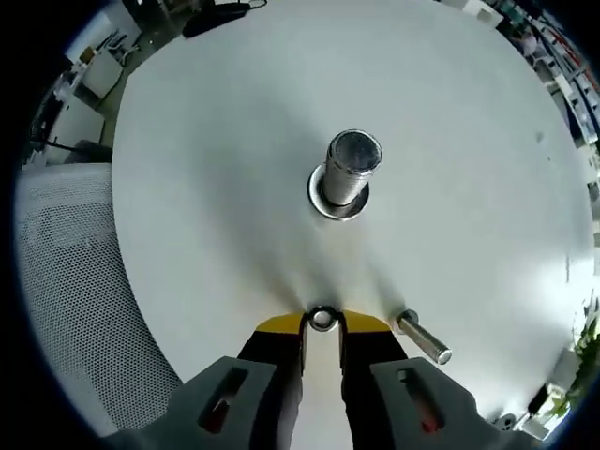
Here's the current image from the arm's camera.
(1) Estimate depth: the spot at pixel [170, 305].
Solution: approximately 0.118 m
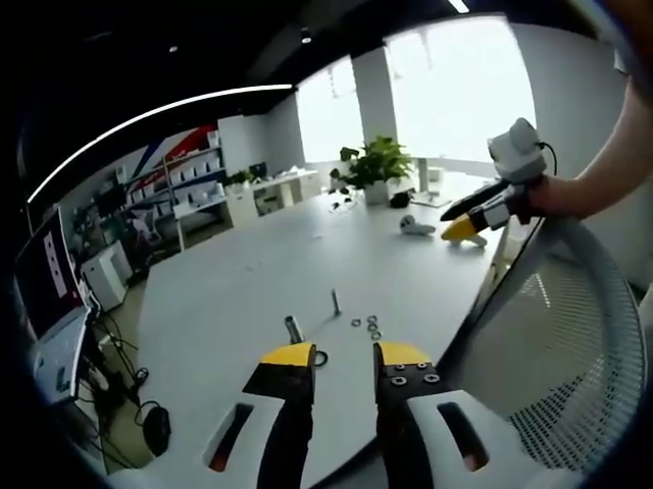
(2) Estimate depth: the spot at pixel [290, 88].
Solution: approximately 3.720 m
